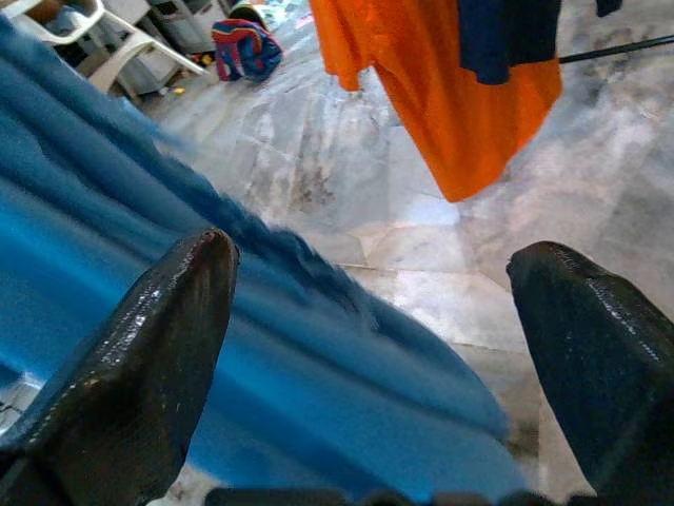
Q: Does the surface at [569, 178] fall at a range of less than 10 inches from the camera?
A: No.
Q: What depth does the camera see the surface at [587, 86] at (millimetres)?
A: 994 millimetres.
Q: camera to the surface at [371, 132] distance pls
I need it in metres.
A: 1.248 metres.
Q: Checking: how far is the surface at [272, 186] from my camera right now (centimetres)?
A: 130.4 centimetres.
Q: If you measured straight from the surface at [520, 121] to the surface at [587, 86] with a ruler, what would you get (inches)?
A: 12.5 inches.
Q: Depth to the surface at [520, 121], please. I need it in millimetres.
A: 824 millimetres.
